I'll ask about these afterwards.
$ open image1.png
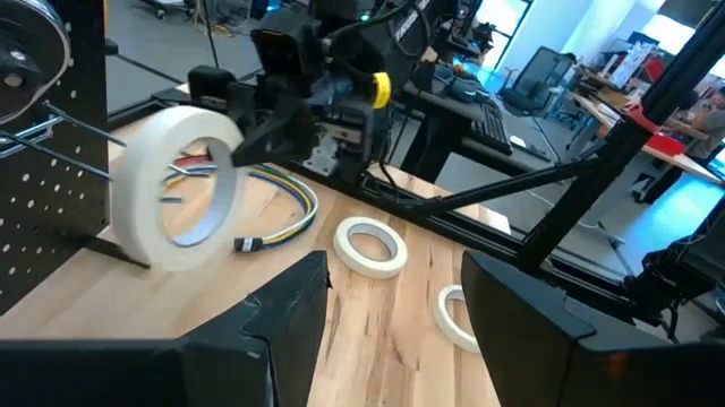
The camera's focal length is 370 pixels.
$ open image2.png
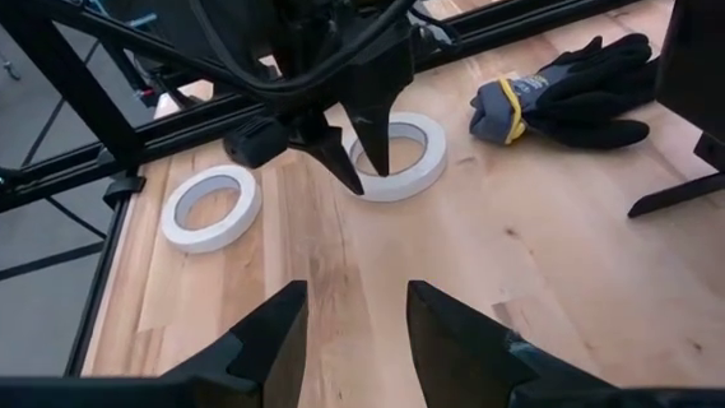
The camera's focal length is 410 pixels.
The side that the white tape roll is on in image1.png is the left.
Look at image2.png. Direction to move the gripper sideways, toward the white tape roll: left.
